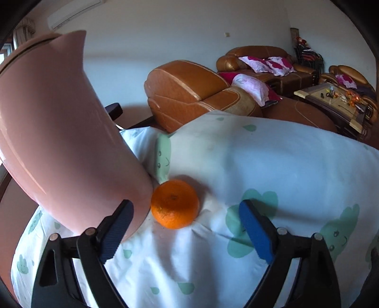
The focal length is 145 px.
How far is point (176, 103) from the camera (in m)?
1.036
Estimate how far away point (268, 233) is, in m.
0.066
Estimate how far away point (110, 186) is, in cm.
11.8
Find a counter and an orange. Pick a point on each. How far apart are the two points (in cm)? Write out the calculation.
Counter: at (272, 166), depth ~ 9.1 cm
Orange: at (174, 203), depth ~ 11.2 cm
Gap across the image ~ 7.7 cm
Depth gap = 11.2 - 9.1 = 2.1 cm
Straight-line distance = sqrt(gap across the image**2 + depth gap**2) = sqrt(7.7**2 + 2.1**2) = 8.0 cm
